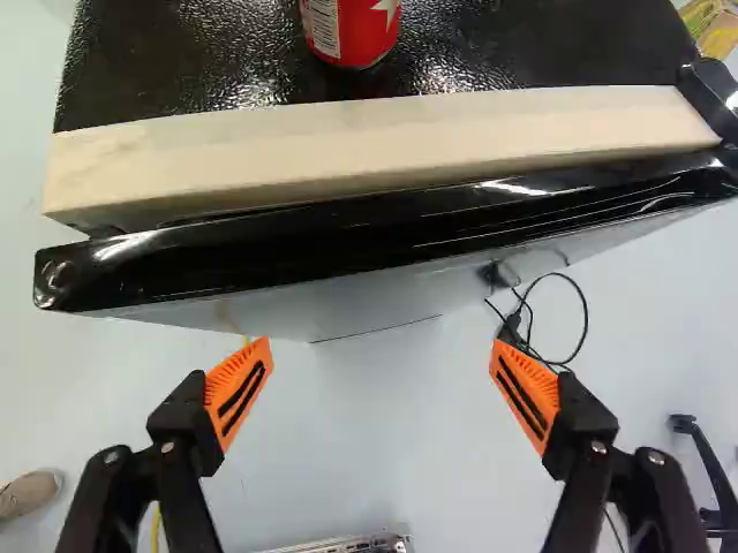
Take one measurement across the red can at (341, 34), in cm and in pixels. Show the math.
Actual size ≈ 5.5 cm
Edges: (305, 34), (397, 34)
Apparent size = 397 − 305 = 92 px
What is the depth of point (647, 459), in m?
0.098
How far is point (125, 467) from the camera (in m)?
0.099
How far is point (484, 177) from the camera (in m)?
0.179
